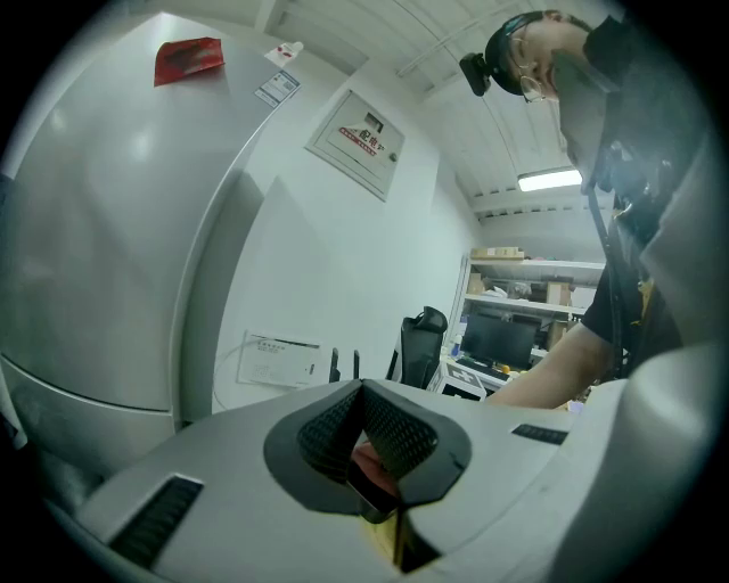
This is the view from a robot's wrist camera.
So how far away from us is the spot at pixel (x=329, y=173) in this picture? 66.0 centimetres
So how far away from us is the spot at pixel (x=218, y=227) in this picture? 46.4 centimetres
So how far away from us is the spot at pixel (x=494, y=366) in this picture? 120.6 centimetres
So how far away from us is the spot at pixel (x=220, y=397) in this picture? 48.6 centimetres
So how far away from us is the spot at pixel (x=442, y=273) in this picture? 163.2 centimetres
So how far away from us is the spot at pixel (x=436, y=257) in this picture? 154.3 centimetres
